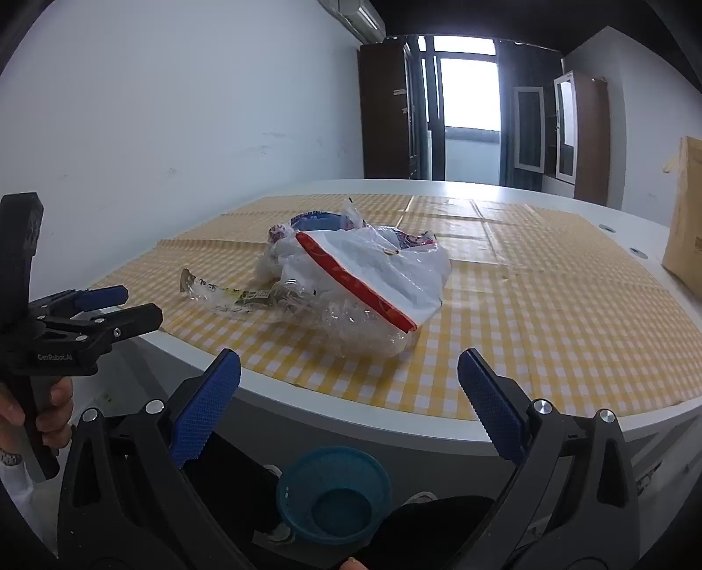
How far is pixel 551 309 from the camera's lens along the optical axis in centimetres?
25.6

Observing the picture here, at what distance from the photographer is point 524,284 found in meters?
0.31

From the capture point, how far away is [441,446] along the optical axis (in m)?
0.15

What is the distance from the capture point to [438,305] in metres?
0.21

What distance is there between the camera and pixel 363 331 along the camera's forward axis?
8.01 inches

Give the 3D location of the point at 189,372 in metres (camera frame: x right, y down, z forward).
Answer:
(-0.164, 0.097, 0.229)

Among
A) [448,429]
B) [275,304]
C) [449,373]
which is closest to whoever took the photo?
[448,429]

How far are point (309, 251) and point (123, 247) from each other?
705 millimetres

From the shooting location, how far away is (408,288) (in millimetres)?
210

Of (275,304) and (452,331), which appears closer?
(452,331)

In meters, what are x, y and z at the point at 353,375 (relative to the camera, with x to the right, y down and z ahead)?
(0.003, 0.080, 0.211)

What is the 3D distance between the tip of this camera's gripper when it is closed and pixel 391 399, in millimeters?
84

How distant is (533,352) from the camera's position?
20.5cm

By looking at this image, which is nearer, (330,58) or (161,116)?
(161,116)

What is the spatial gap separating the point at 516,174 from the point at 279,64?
292.0cm

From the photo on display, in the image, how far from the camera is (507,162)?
8.756 ft

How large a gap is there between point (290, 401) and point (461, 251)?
356 mm

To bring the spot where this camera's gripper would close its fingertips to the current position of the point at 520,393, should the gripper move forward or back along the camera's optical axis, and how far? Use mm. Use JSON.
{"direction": "back", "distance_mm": 56}

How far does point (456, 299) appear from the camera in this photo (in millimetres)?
297

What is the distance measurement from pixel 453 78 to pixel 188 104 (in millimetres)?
3411

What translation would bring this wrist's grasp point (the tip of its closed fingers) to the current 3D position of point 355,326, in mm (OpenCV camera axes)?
(4, 1, 77)

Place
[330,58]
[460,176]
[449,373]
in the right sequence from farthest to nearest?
[460,176]
[330,58]
[449,373]

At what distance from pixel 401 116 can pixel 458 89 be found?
1.52 meters

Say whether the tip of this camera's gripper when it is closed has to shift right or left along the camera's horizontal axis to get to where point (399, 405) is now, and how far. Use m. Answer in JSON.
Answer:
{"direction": "right", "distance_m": 0.036}

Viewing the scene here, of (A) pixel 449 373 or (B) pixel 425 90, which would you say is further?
(B) pixel 425 90

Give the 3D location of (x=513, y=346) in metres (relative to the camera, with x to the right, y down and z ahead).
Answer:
(0.157, 0.065, 0.217)

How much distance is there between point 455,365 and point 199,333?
0.27m
